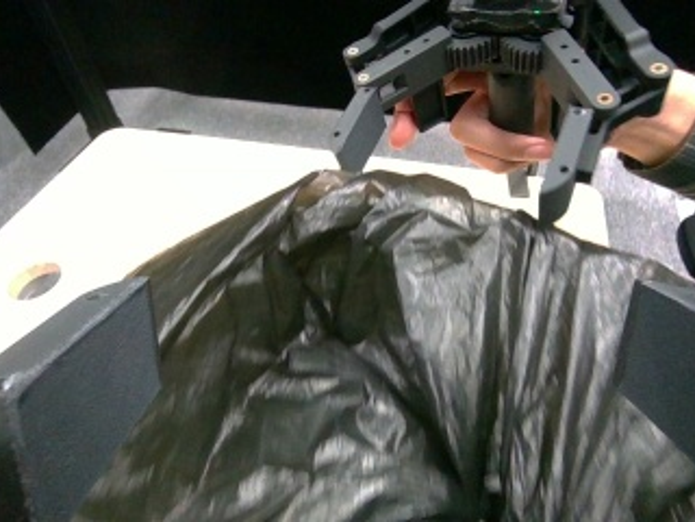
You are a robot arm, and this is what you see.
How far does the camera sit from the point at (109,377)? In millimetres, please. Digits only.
72
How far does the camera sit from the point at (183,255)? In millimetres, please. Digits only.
174
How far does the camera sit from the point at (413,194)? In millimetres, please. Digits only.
181
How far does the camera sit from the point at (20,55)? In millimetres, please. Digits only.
1333
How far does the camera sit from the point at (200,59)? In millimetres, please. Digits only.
1444
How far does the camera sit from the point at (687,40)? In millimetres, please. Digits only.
1069
